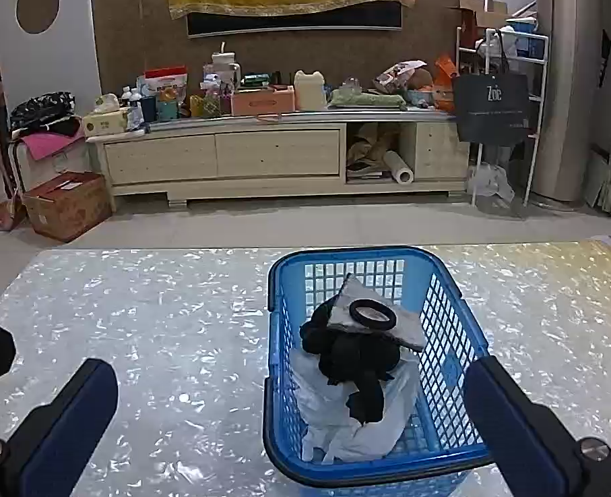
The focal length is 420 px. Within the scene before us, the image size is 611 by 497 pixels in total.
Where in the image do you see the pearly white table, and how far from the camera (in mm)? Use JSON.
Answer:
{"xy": [168, 322], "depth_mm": 550}

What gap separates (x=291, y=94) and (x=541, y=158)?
4.178ft

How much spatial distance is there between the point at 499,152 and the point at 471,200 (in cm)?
34.2

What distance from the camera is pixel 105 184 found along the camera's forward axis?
1767 millimetres

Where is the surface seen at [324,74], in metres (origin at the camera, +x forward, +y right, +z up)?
(1.901, 0.097, 0.853)

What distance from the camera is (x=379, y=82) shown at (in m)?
1.726

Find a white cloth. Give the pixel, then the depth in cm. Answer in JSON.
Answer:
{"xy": [357, 429], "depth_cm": 33.1}

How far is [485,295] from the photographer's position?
0.573m

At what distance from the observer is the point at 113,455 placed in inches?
14.14

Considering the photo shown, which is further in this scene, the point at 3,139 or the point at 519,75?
the point at 3,139

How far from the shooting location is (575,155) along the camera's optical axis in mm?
1742

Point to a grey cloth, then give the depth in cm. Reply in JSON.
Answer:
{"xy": [411, 328], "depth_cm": 37.8}

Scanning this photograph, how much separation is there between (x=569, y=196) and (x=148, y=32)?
234.0 centimetres

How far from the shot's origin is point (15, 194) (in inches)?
71.31

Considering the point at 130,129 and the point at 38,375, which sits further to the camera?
the point at 130,129

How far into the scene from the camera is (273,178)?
1.816m

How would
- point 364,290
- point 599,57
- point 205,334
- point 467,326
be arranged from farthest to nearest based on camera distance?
point 599,57 > point 205,334 > point 364,290 > point 467,326

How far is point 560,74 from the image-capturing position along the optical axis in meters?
1.553

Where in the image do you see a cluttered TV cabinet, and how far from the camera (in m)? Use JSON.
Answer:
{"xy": [276, 159], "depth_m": 1.773}

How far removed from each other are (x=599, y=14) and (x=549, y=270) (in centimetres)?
168.0

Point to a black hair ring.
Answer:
(374,315)

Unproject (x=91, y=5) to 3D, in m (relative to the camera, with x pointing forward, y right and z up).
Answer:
(1.670, -1.112, 1.269)

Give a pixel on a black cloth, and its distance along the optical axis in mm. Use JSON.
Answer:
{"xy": [350, 355], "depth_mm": 340}
